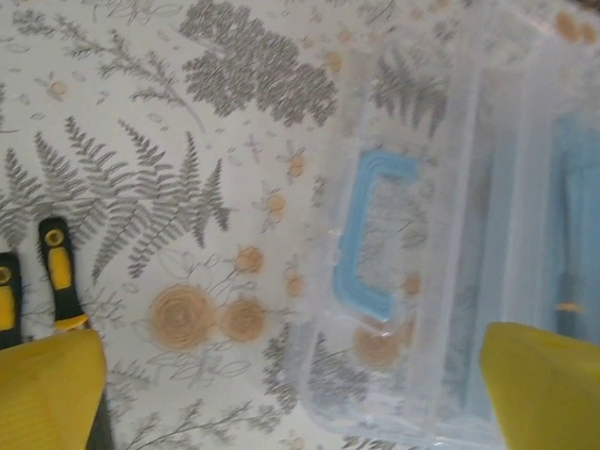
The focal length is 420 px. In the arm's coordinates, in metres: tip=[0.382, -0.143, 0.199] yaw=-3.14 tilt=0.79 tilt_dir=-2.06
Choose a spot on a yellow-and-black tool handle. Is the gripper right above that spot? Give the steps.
Yellow-and-black tool handle: pixel (2, 268)
Going straight down, the gripper lands at: (165, 312)
Error right in the image ≈ -0.086 m
Error up in the image ≈ 0.025 m
Image right, in the arm's axes = (cos(yaw), sin(yaw)) = (cos(-3.14), sin(-3.14)) = (-1.000, -0.002)
Image up, in the arm's axes = (-sin(yaw), cos(yaw)) = (0.002, -1.000)
Move = error right × image right + error up × image up = -0.086 × (-1.000, -0.002) + 0.025 × (0.002, -1.000) = (0.086, -0.025) m
Target = tip + move = (0.382, -0.143) + (0.086, -0.025) = (0.468, -0.168) m
Length of the move = √(0.086² + (-0.025)²) = 0.090 m
Lined up (within 0.02 m)? 0.090 ≥ 0.02, so no
